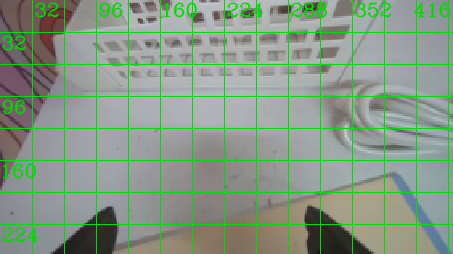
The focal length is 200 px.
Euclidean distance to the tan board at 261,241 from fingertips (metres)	0.089
